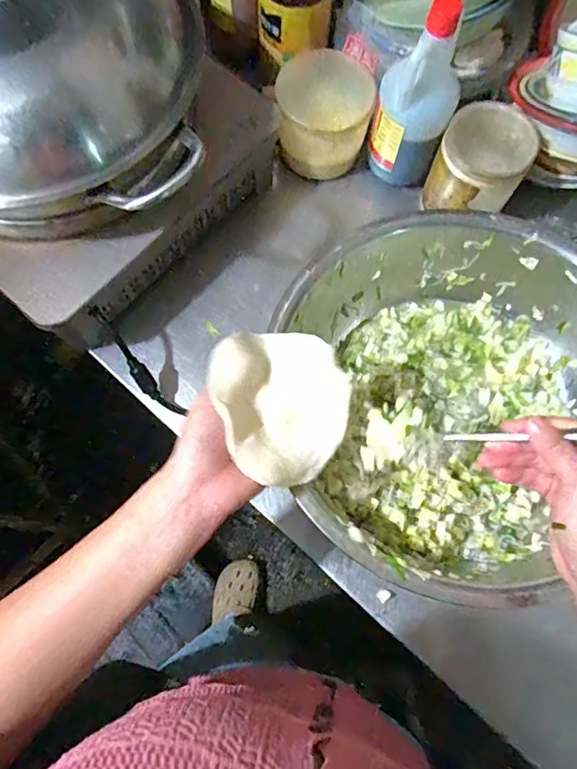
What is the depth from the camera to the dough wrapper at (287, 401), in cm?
41.8
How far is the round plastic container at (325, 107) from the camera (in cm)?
65.6
